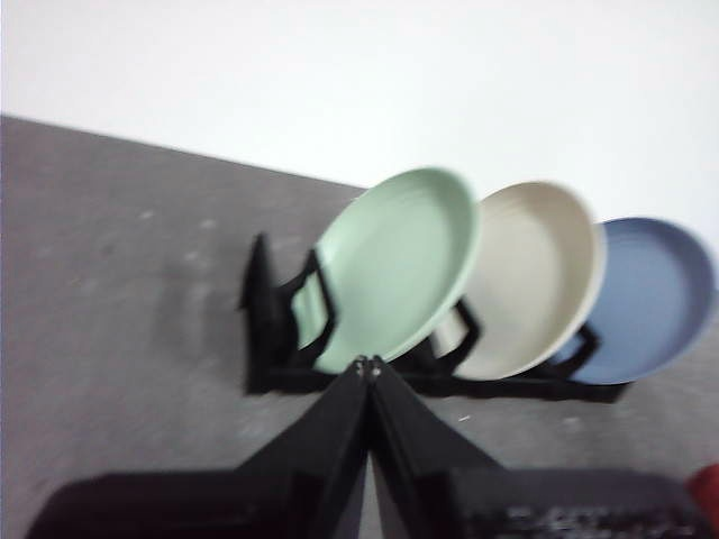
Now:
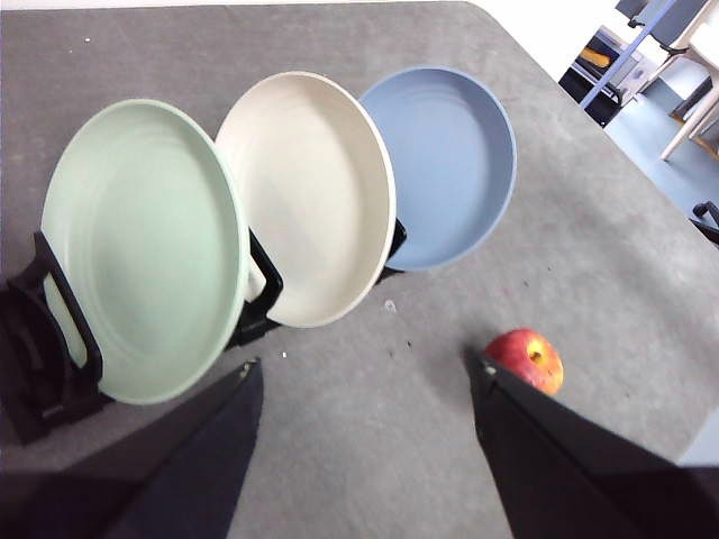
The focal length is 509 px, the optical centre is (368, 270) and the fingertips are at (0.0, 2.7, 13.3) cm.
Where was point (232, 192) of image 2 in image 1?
[473, 231]
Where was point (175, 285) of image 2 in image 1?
[401, 297]
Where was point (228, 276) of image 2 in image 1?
[444, 288]
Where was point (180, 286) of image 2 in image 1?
[404, 298]
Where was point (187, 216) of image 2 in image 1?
[425, 249]
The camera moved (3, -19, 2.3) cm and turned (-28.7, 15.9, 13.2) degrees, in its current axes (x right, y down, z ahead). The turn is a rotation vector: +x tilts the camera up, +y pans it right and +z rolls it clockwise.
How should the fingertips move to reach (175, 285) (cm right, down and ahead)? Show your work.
Same point in image 1: (401, 297)
Lens distortion: small
Corrected for the turn = (401, 297) rotated by (28.7, -15.9, -13.2) degrees = (225, 32)
Parallax in y = 32 - 285 = -253 px
Pixels from centre = 32 - 270 = -238 px
Depth = (focal length * move down - pixels from centre * move ahead) / parallax = (509 * (-19) - (-238) * 2.3) / (-253) = (-9671 - (-547.4)) / (-253) = -9123.6 / (-253) = 36.1 cm
Right of the camera: about -13.5 cm
Down from the camera: about 1.1 cm
Offset = (right, down, depth) - fingertips = (-13.5, 1.1, 36.1) - (0.0, 2.7, 13.3) = (-13.5, -1.6, 22.8) cm
Would closing now pinch that exact spot? no
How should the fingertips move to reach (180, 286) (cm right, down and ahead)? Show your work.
Same point in image 1: (404, 298)
Lens distortion: small
Corrected for the turn = (404, 298) rotated by (28.7, -15.9, -13.2) degrees = (229, 33)
Parallax in y = 33 - 286 = -253 px
Pixels from centre = 33 - 270 = -237 px
Depth = (focal length * move down - pixels from centre * move ahead) / parallax = (509 * (-19) - (-237) * 2.3) / (-253) = (-9671 - (-545.1)) / (-253) = -9125.9 / (-253) = 36.1 cm
Right of the camera = (x - centre x) * depth / focal length = (180 - 368) * 36.1 / 509 = -13.3 cm
Down from the camera = (y - centre y) * depth / focal length = (286 - 270) * 36.1 / 509 = 1.1 cm
Offset = (right, down, depth) - fingertips = (-13.3, 1.1, 36.1) - (0.0, 2.7, 13.3) = (-13.3, -1.6, 22.8) cm
Would closing now pinch that exact spot? no
